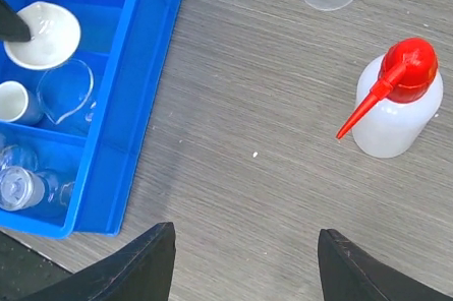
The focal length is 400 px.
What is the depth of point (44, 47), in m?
0.356
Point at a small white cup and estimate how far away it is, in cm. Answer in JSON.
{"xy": [13, 104], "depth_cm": 41.5}
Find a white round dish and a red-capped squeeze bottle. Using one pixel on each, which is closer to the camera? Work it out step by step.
White round dish: at (54, 26), depth ≈ 35.7 cm
Red-capped squeeze bottle: at (400, 83), depth ≈ 24.1 cm
Comparison: 24.1 < 35.7
Closer to the camera: red-capped squeeze bottle
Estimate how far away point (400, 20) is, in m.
0.387
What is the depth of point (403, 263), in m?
0.354
